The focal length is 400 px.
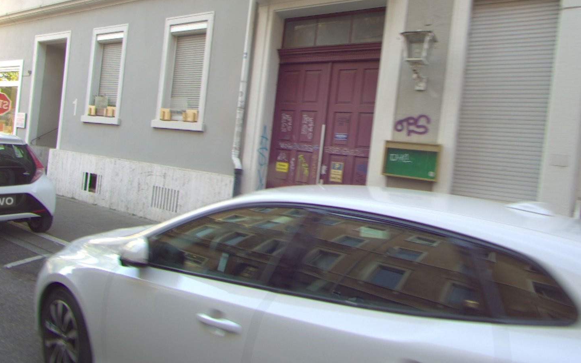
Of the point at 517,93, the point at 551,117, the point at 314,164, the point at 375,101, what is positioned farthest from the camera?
the point at 314,164

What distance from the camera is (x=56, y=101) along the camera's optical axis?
11.7 metres

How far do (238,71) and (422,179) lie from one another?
373cm

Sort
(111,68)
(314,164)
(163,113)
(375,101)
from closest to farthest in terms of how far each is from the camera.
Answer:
1. (375,101)
2. (314,164)
3. (163,113)
4. (111,68)

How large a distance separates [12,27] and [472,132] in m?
13.2

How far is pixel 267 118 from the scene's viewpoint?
6675 mm

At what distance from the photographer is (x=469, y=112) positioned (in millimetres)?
4848

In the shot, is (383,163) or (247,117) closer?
(383,163)

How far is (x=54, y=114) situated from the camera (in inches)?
462

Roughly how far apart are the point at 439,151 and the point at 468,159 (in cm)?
41

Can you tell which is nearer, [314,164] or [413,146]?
[413,146]

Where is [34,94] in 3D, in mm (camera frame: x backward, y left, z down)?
(-11322, 6936, -2292)

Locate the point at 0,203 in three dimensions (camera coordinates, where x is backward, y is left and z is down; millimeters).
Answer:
(-5631, 3880, 278)

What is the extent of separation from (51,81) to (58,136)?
148cm

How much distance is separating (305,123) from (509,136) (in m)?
3.07

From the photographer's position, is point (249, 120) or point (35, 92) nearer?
point (249, 120)

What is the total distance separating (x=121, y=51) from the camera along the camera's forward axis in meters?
8.91

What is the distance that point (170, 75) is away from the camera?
817cm

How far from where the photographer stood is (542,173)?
4361 mm

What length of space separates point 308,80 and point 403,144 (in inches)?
84.2

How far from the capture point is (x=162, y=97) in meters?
8.13

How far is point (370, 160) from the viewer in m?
5.75

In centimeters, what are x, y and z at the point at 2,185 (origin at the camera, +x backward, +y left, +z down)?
(-564, 386, 6)
